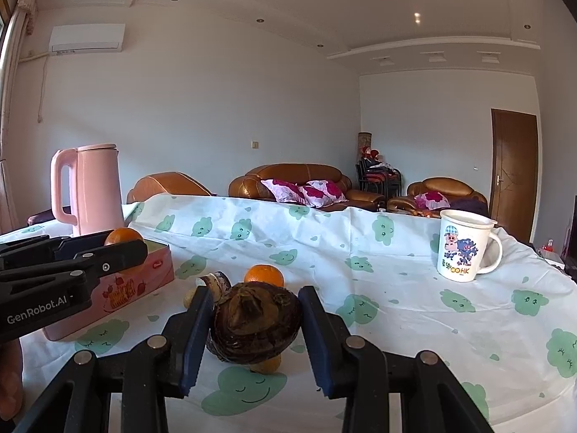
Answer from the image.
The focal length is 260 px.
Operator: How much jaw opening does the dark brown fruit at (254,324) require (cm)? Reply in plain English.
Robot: The breadth of the dark brown fruit at (254,324) is about 3.6cm.
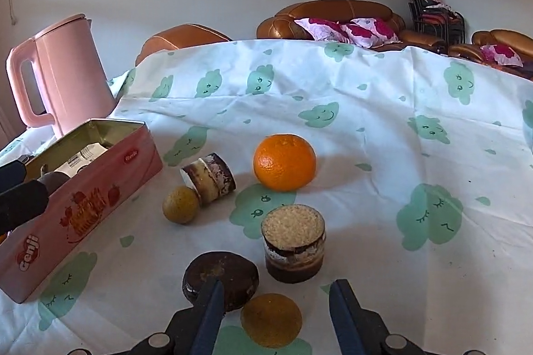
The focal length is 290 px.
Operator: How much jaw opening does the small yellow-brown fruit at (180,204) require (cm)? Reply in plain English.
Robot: The breadth of the small yellow-brown fruit at (180,204) is about 2.8cm.
